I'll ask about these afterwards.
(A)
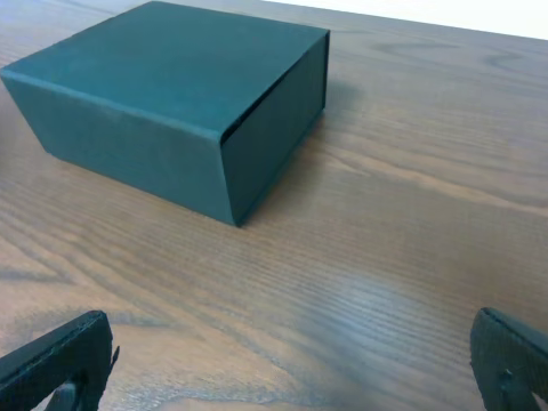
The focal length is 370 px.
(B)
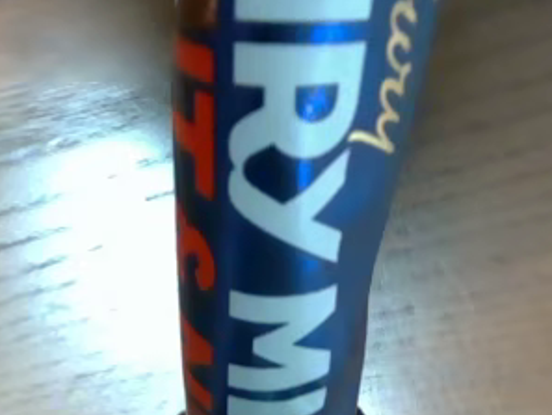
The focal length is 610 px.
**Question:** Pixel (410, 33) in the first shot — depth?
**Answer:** about 501 mm

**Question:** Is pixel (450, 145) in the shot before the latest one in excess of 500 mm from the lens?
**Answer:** no

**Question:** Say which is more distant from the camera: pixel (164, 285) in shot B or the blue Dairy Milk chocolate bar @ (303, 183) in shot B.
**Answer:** pixel (164, 285) in shot B

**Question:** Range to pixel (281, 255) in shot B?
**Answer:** about 51 mm

